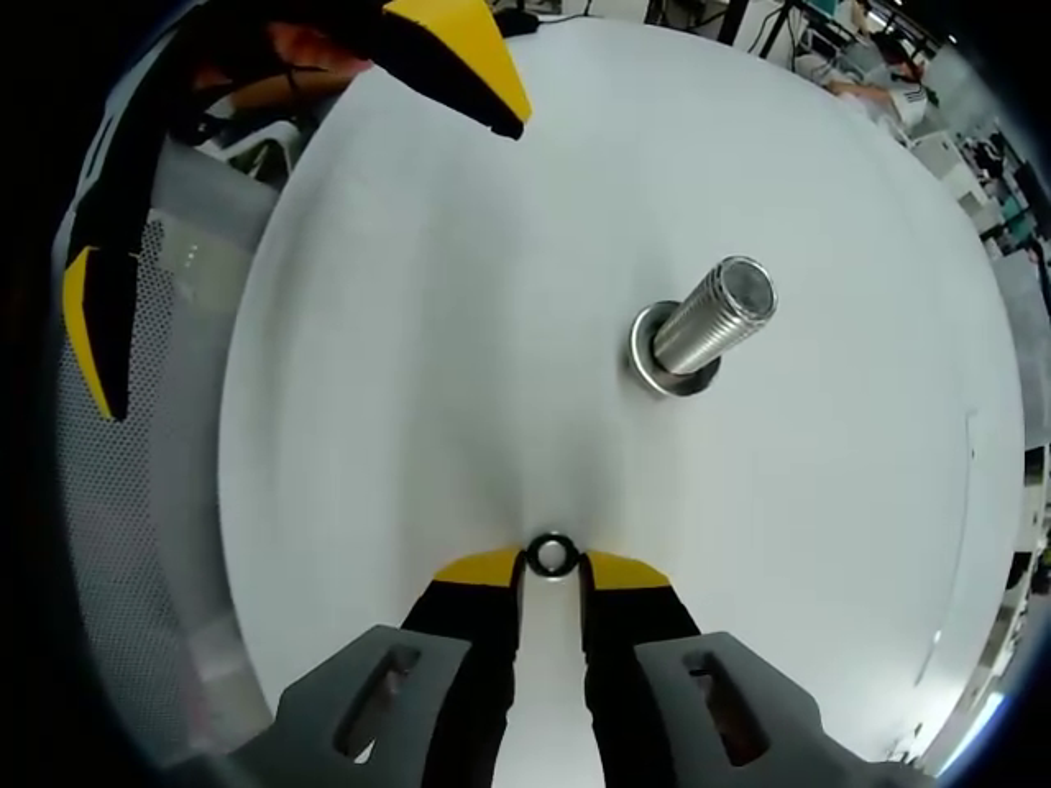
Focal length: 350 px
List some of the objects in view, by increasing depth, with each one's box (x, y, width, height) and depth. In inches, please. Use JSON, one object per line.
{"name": "silver metal bolt", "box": [629, 256, 149, 140], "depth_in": 4.0}
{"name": "metal washer", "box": [627, 300, 94, 97], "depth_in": 4.7}

